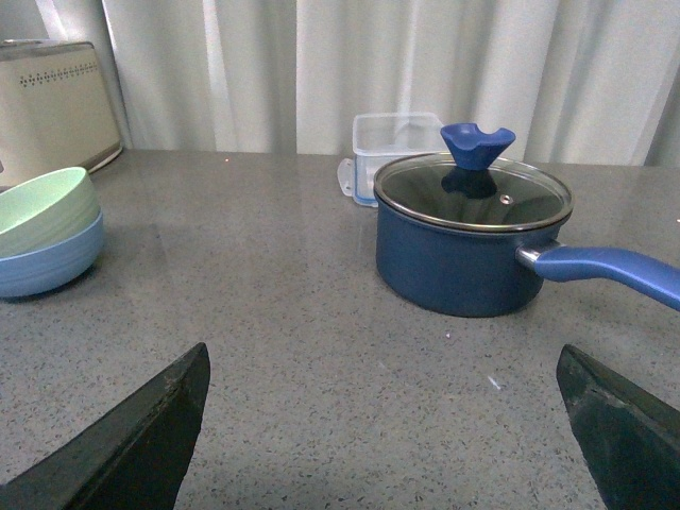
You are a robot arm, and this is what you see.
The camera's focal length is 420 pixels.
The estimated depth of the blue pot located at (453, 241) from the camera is 31.3 cm.
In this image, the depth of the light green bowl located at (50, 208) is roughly 34.5 cm.
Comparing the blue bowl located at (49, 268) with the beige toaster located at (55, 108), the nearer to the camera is the blue bowl.
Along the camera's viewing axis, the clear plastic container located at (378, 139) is 72.6 cm out.
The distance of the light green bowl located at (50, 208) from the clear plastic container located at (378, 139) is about 51.5 cm.
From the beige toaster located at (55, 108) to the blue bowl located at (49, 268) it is 34.8 cm.
